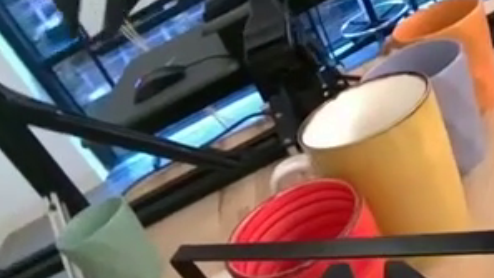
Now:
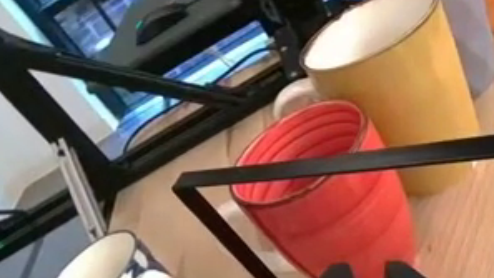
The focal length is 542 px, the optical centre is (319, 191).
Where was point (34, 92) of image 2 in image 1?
[30, 146]
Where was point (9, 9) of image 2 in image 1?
[9, 59]
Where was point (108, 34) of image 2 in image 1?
[103, 86]
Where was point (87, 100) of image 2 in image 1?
[81, 154]
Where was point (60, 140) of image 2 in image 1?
[52, 195]
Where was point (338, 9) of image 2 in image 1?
[333, 83]
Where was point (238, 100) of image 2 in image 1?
[232, 163]
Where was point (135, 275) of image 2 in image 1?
out of view
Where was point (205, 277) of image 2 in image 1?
out of view
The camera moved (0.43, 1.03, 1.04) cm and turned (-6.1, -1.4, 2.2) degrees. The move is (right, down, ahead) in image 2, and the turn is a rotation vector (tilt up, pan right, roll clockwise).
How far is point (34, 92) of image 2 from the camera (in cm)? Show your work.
Match in image 1: (30, 146)
Lens distortion: small
Without the rotation = (30, 146) rotated by (6.1, 1.4, -2.2) degrees = (40, 99)
Parallax in y = 99 - 92 = 7 px, too small to triangulate
Depth by eye ≈ 68.3 cm
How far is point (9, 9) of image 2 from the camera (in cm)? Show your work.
Match in image 1: (9, 59)
Lens distortion: small
Without the rotation = (9, 59) rotated by (6.1, 1.4, -2.2) degrees = (11, 10)
Parallax in x = 11 - 9 = 2 px, too small to triangulate
Depth by eye ≈ 311.0 cm
